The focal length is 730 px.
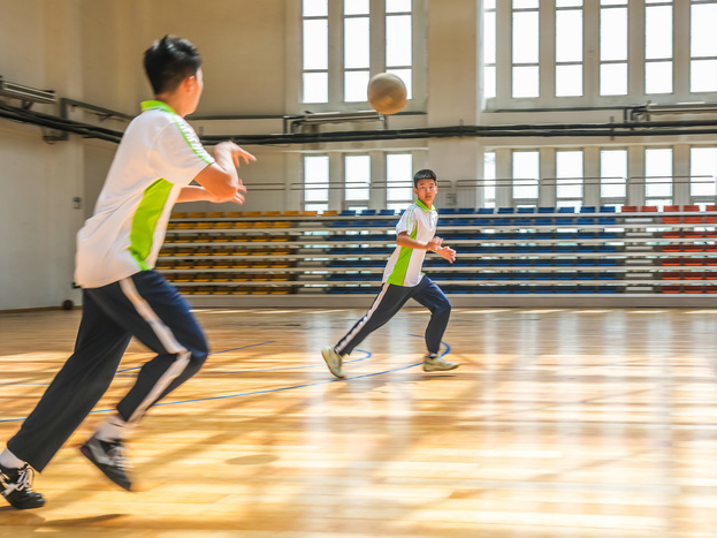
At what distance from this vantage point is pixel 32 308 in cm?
1524

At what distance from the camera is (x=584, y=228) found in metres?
15.6

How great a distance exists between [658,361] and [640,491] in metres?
4.29

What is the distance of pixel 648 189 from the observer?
16.6 meters

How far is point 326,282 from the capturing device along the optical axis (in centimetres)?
1636

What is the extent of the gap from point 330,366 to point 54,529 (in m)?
3.41

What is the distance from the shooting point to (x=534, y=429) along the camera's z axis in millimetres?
3730

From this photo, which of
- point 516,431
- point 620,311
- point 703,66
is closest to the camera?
point 516,431

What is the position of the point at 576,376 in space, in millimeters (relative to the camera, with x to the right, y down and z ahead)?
(1684, 829, 5661)

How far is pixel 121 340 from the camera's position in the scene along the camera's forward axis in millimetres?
2524

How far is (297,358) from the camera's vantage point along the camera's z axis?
272 inches

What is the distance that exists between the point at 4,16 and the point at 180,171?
14.4 m

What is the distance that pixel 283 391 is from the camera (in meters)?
5.00

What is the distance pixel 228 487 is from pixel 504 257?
1377cm

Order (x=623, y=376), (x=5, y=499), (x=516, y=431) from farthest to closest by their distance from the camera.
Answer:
(x=623, y=376) > (x=516, y=431) > (x=5, y=499)

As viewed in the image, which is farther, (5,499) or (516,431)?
(516,431)

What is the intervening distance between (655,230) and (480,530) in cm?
1493

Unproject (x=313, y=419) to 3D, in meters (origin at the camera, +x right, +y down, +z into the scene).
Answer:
(-0.25, 0.83, 4.02)

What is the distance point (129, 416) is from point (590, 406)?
290cm

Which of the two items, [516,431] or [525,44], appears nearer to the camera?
[516,431]

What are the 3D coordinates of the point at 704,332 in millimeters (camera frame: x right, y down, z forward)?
(4503, 823, 9537)

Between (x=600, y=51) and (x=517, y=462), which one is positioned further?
(x=600, y=51)

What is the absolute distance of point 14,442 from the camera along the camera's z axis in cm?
242
